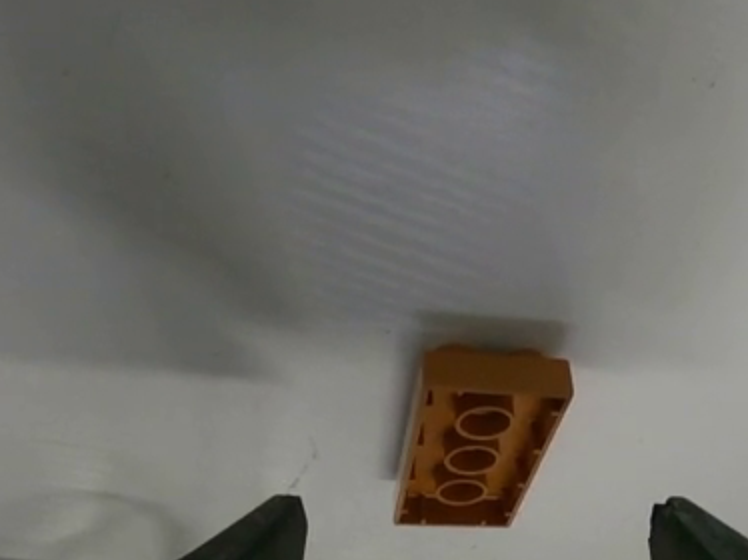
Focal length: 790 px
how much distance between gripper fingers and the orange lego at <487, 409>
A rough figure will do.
3 centimetres
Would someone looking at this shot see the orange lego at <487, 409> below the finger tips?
no
